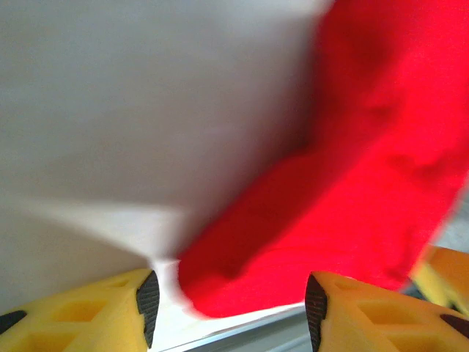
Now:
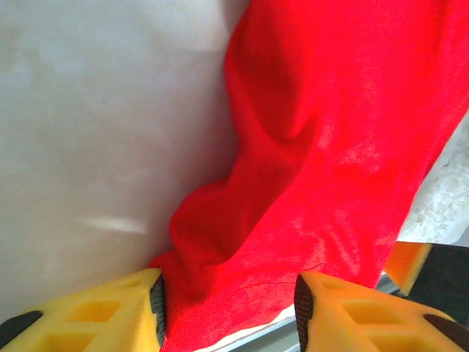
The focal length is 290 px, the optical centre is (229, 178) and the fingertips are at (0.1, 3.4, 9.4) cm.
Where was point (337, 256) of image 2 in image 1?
[375, 247]
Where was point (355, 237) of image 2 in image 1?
[395, 230]
